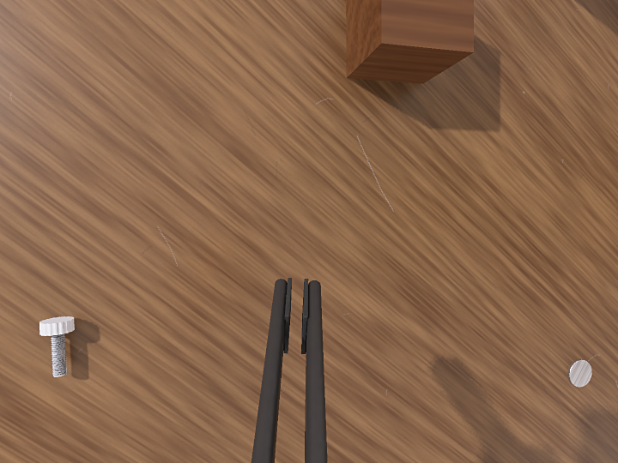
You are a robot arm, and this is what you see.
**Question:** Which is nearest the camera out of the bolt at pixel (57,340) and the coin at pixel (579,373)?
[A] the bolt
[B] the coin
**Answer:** [A] the bolt

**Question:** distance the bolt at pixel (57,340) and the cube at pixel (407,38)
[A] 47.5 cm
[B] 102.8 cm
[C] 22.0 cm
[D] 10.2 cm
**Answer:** [C] 22.0 cm

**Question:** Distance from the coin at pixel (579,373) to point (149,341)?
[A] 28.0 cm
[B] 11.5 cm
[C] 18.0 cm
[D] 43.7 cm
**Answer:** [A] 28.0 cm

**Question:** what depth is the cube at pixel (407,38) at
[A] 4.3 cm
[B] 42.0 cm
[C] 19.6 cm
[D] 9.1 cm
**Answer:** [C] 19.6 cm

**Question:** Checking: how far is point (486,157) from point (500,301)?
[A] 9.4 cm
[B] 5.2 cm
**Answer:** [A] 9.4 cm

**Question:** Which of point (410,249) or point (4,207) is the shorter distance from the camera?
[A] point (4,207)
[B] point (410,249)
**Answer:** [A] point (4,207)

